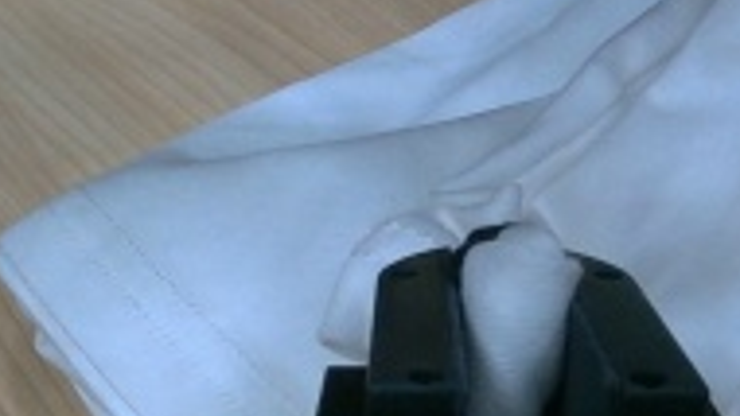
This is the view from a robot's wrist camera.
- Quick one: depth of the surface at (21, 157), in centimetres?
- I'd estimate 23.4 centimetres.
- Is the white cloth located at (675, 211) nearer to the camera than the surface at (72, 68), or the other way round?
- The white cloth located at (675, 211) is in front.
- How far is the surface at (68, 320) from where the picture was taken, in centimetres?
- Depth: 17.9 centimetres.
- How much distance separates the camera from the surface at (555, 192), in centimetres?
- It's about 12.7 centimetres away.
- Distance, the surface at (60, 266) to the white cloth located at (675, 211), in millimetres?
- I'd say 130 millimetres.
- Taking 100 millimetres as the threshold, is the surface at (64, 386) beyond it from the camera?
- yes
